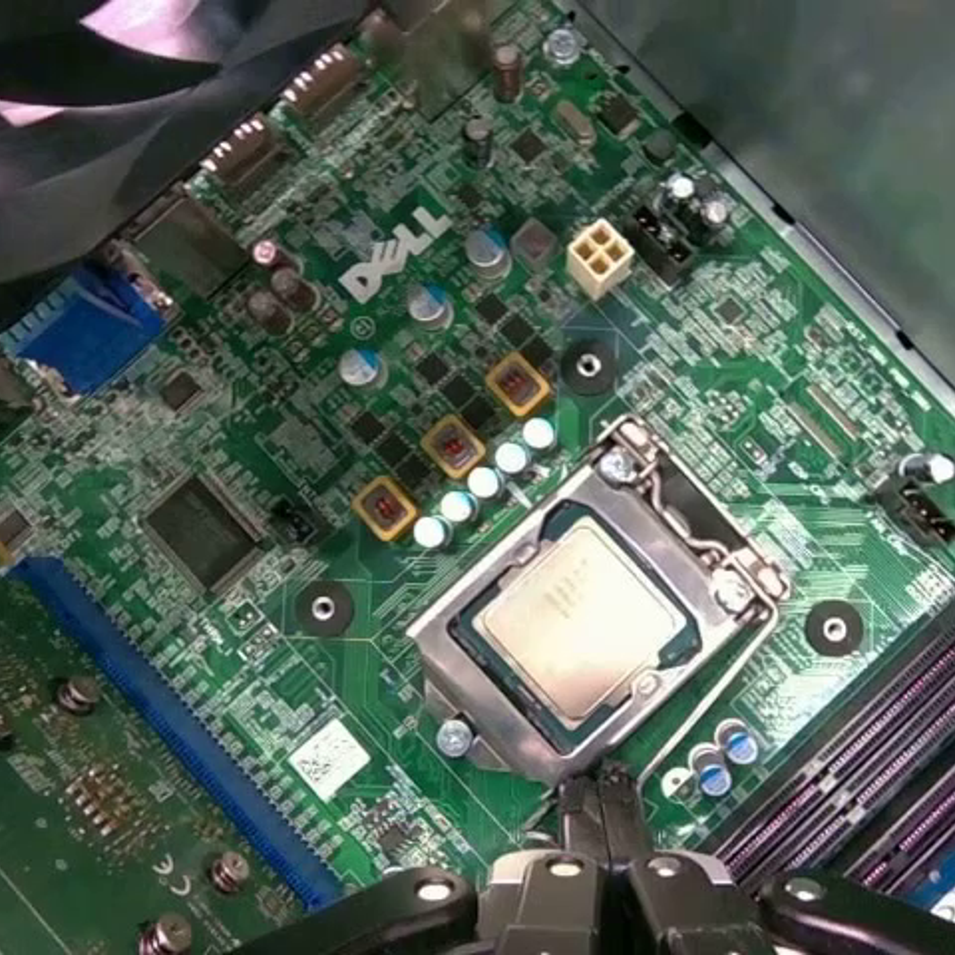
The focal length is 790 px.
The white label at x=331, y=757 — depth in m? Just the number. 0.162
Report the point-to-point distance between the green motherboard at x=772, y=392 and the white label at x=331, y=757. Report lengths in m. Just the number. 0.120
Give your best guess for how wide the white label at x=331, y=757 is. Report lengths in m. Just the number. 0.013
